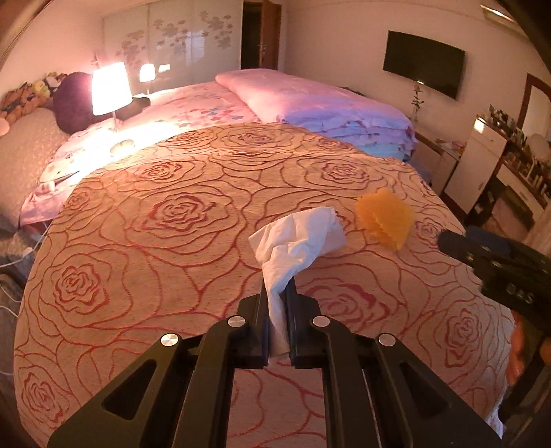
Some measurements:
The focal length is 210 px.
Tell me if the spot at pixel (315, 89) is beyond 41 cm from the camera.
yes

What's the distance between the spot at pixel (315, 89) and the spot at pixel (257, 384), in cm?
114.8 cm

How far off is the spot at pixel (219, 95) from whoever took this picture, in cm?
116.5 cm

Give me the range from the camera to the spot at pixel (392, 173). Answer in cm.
30.9 cm

